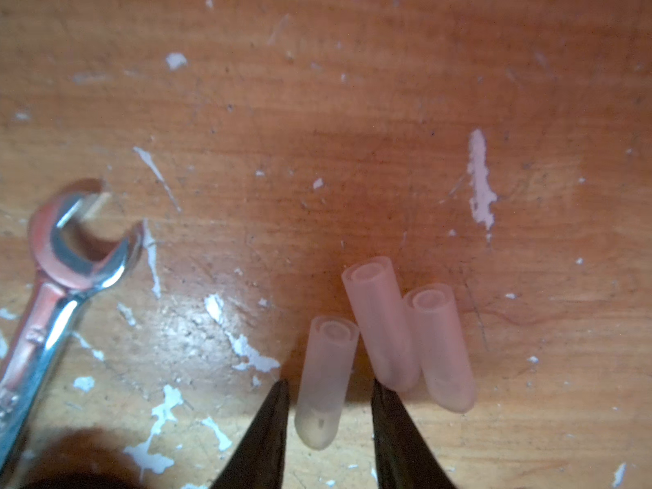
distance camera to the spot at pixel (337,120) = 8 cm
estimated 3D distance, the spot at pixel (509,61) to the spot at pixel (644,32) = 4 cm
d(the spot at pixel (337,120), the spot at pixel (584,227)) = 9 cm
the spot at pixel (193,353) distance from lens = 9 cm
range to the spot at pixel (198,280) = 9 cm
